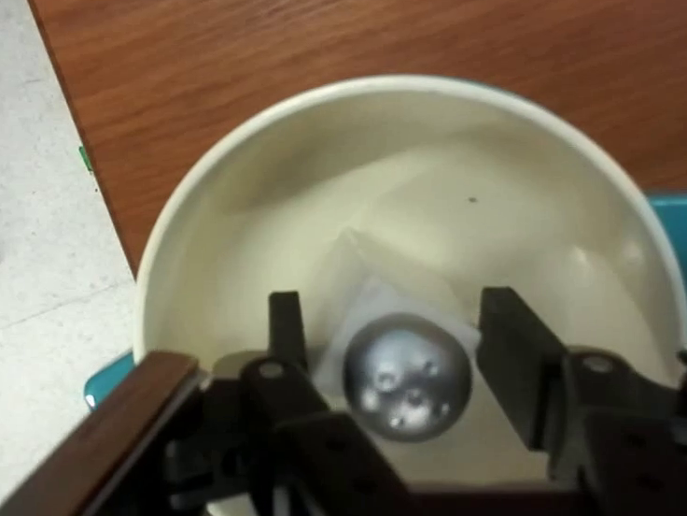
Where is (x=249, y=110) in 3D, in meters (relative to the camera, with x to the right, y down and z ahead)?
(-0.029, -0.045, 0.209)

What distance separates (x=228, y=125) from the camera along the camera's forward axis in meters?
0.21

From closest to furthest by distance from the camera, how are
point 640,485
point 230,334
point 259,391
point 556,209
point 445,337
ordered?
1. point 640,485
2. point 259,391
3. point 445,337
4. point 556,209
5. point 230,334

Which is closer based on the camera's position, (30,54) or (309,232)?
(309,232)

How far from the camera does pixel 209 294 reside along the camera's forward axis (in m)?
0.20

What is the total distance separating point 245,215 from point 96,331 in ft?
2.87

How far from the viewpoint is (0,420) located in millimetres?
1041

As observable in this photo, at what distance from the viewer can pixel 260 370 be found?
0.394ft

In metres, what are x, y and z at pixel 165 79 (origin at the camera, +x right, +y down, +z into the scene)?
(-0.055, -0.055, 0.209)

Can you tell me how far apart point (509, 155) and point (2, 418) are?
107.5cm

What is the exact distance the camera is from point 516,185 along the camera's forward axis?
0.625 feet

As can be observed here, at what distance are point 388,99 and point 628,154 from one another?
85 mm

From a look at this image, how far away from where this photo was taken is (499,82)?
0.20m

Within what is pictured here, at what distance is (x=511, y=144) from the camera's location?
0.18 m

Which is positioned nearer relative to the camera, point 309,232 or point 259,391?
point 259,391

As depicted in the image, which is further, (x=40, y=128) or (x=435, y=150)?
(x=40, y=128)

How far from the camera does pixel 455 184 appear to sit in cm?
20.1

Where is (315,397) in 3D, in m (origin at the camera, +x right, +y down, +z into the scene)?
(-0.005, 0.024, 0.118)

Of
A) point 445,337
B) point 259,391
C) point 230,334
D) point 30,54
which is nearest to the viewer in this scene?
point 259,391

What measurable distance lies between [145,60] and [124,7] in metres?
0.02

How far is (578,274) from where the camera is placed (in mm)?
186

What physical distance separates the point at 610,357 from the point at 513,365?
1.7cm

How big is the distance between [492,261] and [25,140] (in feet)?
2.98
